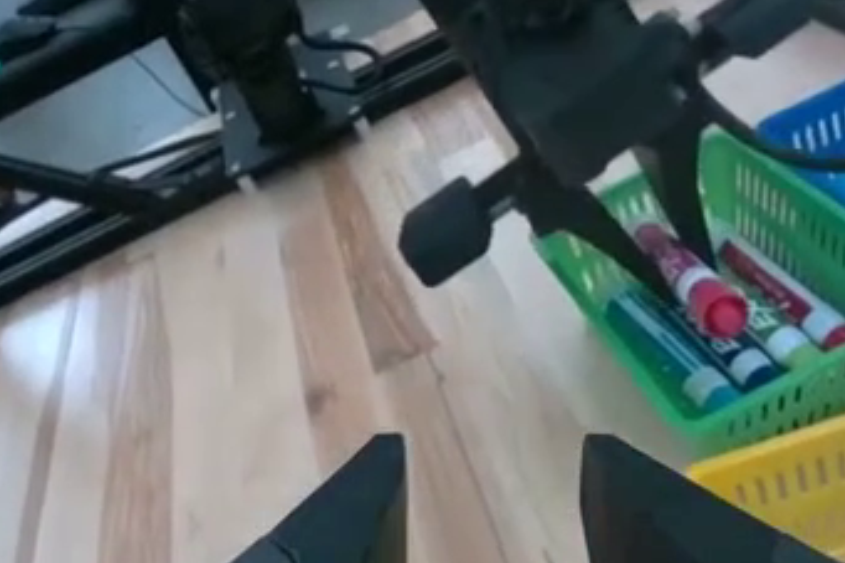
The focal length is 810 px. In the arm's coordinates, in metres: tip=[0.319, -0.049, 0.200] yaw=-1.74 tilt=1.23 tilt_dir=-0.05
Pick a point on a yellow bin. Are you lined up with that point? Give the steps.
Yellow bin: at (836, 479)
Where the gripper would land if it went straight down: below the picture
Error right in the picture ≈ 0.081 m
Error up in the picture ≈ 0.103 m
Picture right, in the arm's axes = (cos(yaw), sin(yaw)) = (cos(-1.74), sin(-1.74)) = (-0.168, -0.986)
Picture up, in the arm's axes = (-sin(yaw), cos(yaw)) = (0.986, -0.168)
Move = error right * picture right + error up * picture up = 0.081 * (-0.168, -0.986) + 0.103 * (0.986, -0.168) = (0.088, -0.097) m
Target = tip + move = (0.319, -0.049) + (0.088, -0.097) = (0.407, -0.146) m
Distance to move = sqrt(0.088^2 + (-0.097)^2) = 0.131 m
Lined up (within 0.02 m)? 0.131 >= 0.02, so no
